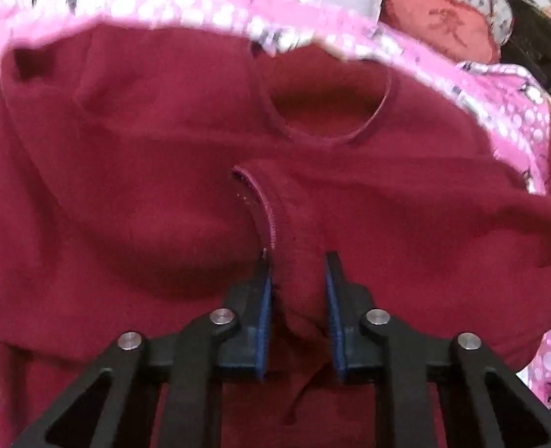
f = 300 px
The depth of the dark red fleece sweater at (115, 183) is 12.4 cm.
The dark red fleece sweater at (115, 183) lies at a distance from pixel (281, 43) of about 17.8 cm.
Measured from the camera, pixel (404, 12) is 56.1 cm away.
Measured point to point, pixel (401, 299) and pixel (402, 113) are 12.2 cm apart.
